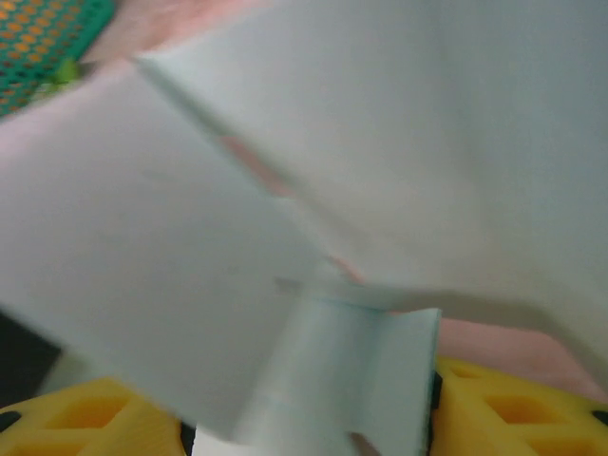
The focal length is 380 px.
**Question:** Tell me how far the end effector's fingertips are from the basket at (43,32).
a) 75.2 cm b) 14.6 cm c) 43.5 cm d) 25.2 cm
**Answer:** c

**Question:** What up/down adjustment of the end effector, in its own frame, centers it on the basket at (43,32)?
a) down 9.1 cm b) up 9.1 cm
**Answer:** b

